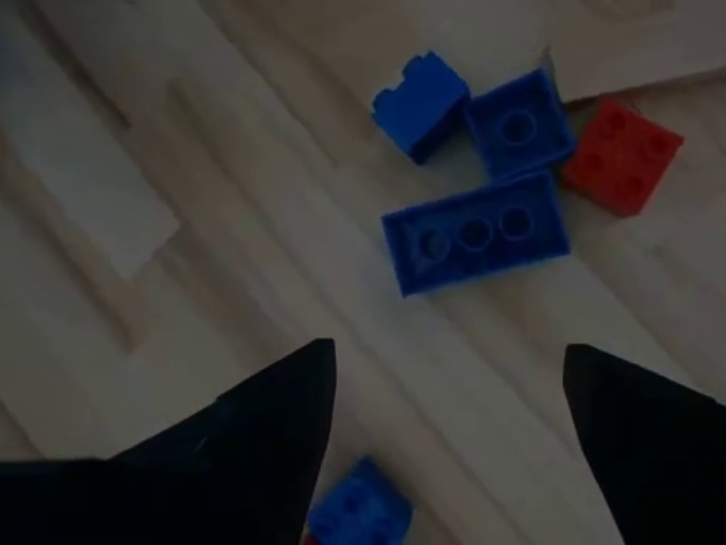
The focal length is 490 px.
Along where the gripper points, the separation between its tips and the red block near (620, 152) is 8.2 centimetres.
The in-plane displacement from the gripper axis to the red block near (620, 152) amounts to 6.4 centimetres to the right and 3.5 centimetres up.
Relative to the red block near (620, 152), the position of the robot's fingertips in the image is lower.
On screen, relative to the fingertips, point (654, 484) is lower.
